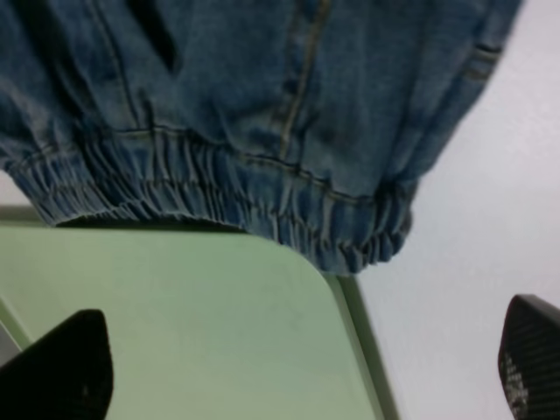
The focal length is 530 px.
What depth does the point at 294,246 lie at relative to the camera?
24.1 cm

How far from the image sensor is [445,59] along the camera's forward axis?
0.563 ft

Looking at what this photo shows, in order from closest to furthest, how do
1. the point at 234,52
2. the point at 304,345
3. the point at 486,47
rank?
the point at 486,47
the point at 234,52
the point at 304,345

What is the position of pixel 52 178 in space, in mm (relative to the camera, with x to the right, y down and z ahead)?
(-137, -18, 323)

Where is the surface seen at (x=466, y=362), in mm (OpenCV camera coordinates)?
(88, 73, 254)

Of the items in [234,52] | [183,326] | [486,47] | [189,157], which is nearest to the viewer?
[486,47]

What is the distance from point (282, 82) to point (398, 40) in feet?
0.163

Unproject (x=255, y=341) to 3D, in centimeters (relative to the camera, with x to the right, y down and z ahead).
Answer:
(-1.6, 8.4, 33.6)

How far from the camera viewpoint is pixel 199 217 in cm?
26.9

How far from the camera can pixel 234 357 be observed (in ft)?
1.179

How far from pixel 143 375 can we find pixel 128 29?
12.44 inches

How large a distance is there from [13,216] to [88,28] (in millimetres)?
227

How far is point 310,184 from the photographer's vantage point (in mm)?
216

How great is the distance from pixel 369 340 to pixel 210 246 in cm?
10.2

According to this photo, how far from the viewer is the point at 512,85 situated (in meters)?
0.172

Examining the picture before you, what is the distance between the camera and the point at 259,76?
20.8cm

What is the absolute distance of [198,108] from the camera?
9.30 inches

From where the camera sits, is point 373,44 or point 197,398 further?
point 197,398

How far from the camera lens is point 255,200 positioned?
24.2cm

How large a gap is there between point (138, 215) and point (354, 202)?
0.521ft

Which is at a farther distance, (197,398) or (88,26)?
(197,398)

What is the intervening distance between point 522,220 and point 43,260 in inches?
14.17

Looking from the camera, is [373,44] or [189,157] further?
[189,157]
